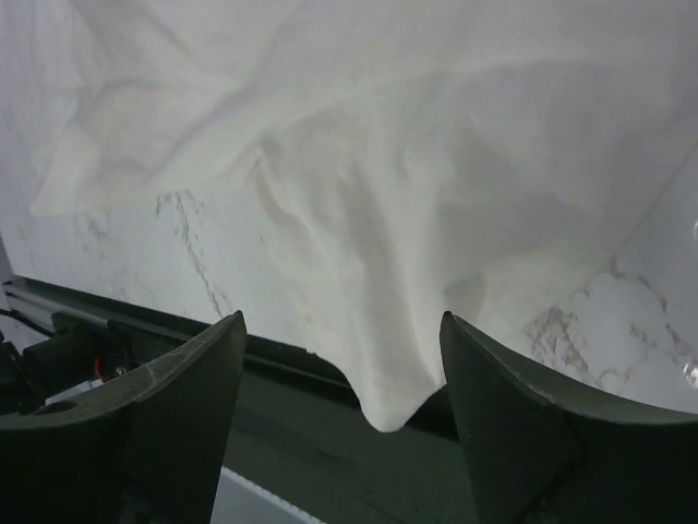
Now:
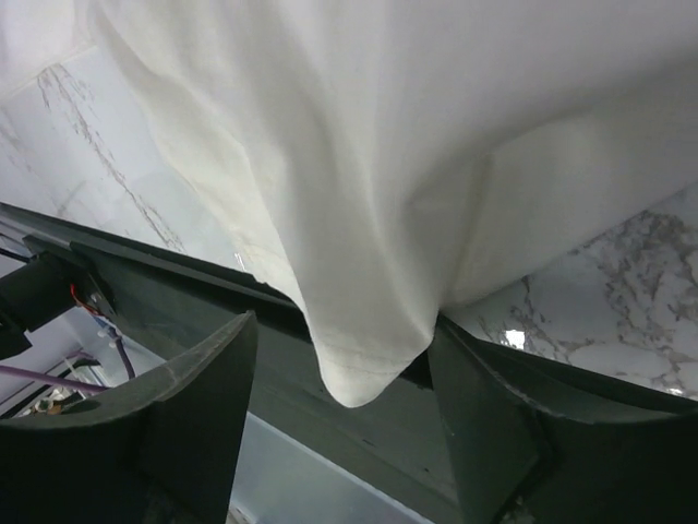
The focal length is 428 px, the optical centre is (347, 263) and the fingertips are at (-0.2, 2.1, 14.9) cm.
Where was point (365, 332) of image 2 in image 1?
[399, 375]
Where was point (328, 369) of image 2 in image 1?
[370, 400]
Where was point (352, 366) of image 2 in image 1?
[388, 398]
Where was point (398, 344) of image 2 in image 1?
[419, 386]
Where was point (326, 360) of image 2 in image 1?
[370, 393]
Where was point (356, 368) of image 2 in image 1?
[390, 400]
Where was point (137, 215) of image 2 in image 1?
[204, 298]
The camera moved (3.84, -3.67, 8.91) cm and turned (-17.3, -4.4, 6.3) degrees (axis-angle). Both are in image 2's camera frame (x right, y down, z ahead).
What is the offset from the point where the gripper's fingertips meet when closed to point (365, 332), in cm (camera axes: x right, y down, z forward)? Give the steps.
Same point in image 1: (399, 375)
Lens distortion: small
With the camera's turn undone = (399, 375) rotated by (17.3, 4.4, -6.3) degrees = (436, 236)
Shift in y = 236 − 332 = -96 px
Pixels from centre = 236 − 263 = -27 px
Depth = (focal length × move down − pixels from centre × move ahead) / shift = (428 × (-3.67) − (-27) × 8.91) / (-96) = (-1570.76 − (-240.57)) / (-96) = -1330.19 / (-96) = 13.9 cm
Right of the camera = (x − centre x) × depth / focal length = (365 − 347) × 13.9 / 428 = 0.6 cm
Down from the camera = (y − centre y) × depth / focal length = (332 − 263) × 13.9 / 428 = 2.2 cm
From the fingertips = (right, down, depth) − fingertips = (0.6, 2.2, 13.9) − (-0.2, 2.1, 14.9) = (0.8, 0.1, -1.0) cm
Would the fingertips close on that exact spot? yes
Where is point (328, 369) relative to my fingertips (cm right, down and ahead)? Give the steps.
Same point in image 1: (370, 400)
Lens distortion: small
With the camera's turn undone = (370, 400) rotated by (17.3, 4.4, -6.3) degrees = (409, 262)
Shift in y = 262 − 369 = -107 px
Pixels from centre = 262 − 263 = -1 px
Depth = (focal length × move down − pixels from centre × move ahead) / shift = (428 × (-3.67) − (-1) × 8.91) / (-107) = (-1570.76 − (-8.91)) / (-107) = -1561.85 / (-107) = 14.6 cm
Right of the camera = (x − centre x) × depth / focal length = (328 − 347) × 14.6 / 428 = -0.6 cm
Down from the camera = (y − centre y) × depth / focal length = (369 − 263) × 14.6 / 428 = 3.6 cm
From the fingertips = (right, down, depth) − fingertips = (-0.6, 3.6, 14.6) − (-0.2, 2.1, 14.9) = (-0.4, 1.5, -0.3) cm
Would the fingertips close on that exact spot? yes
